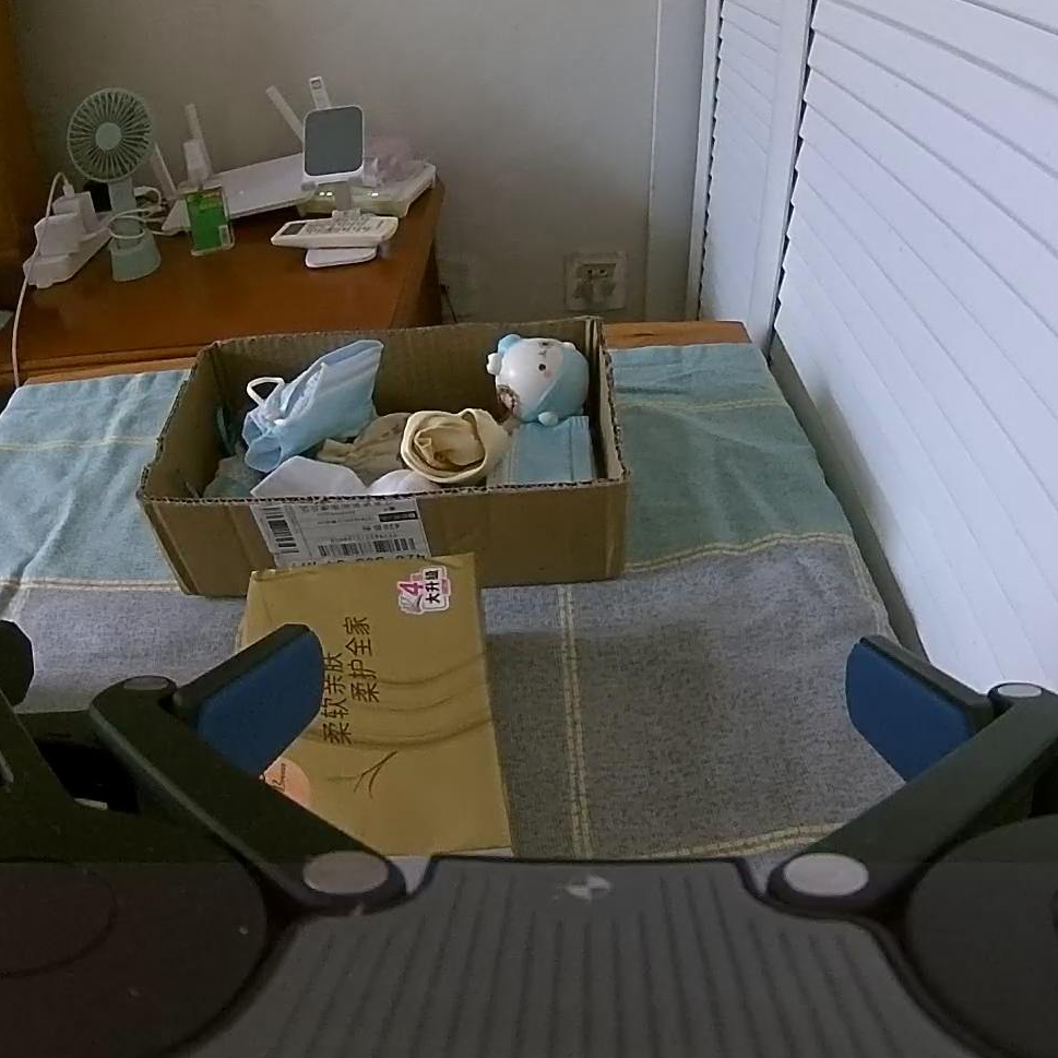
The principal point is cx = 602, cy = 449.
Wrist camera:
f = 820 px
With axes x right, y down, z forward, give the vector in m that goes from the camera to the blue face mask.
-0.134, -0.025, 0.377
Determine the vector, in m, from the camera's origin to the pale blue plush toy, with components along x right, y down, z forward.
-0.022, -0.037, 0.414
Output the position of the gold tissue pack relative to the camera: x, y, z in m, axes x right, y down, z forward.
-0.069, 0.084, 0.266
